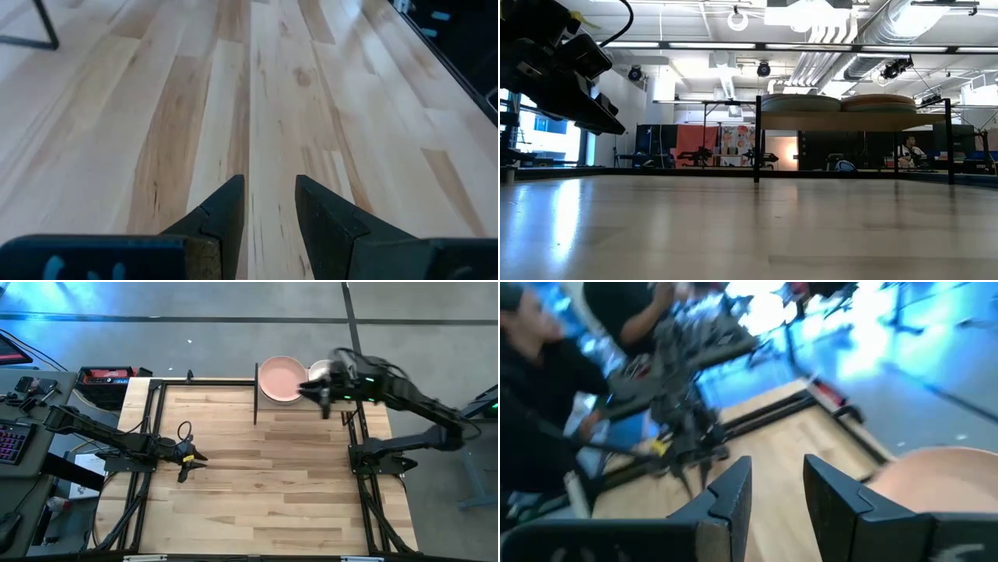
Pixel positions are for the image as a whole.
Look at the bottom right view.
does the pink plate seen at (936, 488) fall within 40 cm of gripper tips
Reply YES or NO.
YES
